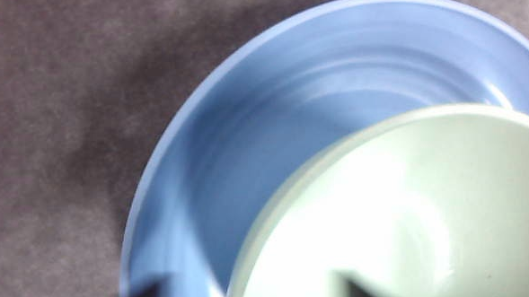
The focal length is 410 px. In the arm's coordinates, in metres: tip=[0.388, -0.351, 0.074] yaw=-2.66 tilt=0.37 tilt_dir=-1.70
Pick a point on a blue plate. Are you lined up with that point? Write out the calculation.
Blue plate: at (354, 62)
Where the gripper would land: (235, 253)
Offset right in the picture: about 0.045 m
Offset up in the picture: about 0.075 m
Picture right, in the arm's axes = (cos(yaw), sin(yaw)) = (cos(-2.66), sin(-2.66)) = (-0.886, -0.463)
Picture up, in the arm's axes = (-sin(yaw), cos(yaw)) = (0.463, -0.886)
Move = offset right * picture right + offset up * picture up = 0.045 * (-0.886, -0.463) + 0.075 * (0.463, -0.886) = (-0.005, -0.087) m
New position = tip + move = (0.388, -0.351) + (-0.005, -0.087) = (0.383, -0.438) m
Length of the move = sqrt((-0.005)^2 + (-0.087)^2) = 0.087 m
Lined up (within 0.02 m)? 0.087 >= 0.02, so no
